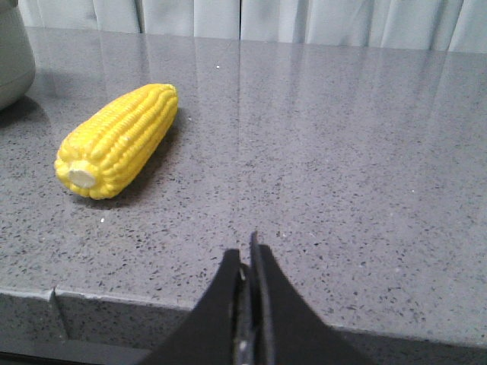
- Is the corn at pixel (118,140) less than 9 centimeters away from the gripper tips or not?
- no
